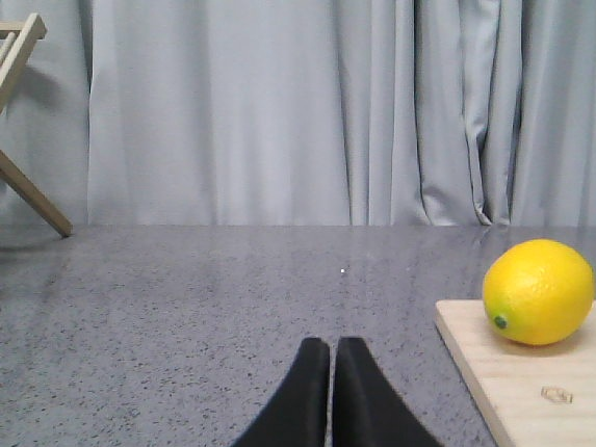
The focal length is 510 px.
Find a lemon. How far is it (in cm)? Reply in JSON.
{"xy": [539, 285], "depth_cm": 33.0}
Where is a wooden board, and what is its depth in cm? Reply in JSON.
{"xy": [572, 408], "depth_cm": 28.5}
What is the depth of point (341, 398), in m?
0.098
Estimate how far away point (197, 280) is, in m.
0.527
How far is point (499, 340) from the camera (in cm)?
36.1
